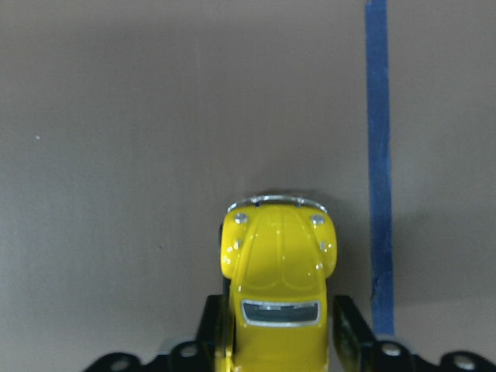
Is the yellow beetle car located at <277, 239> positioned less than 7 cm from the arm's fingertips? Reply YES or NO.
YES.
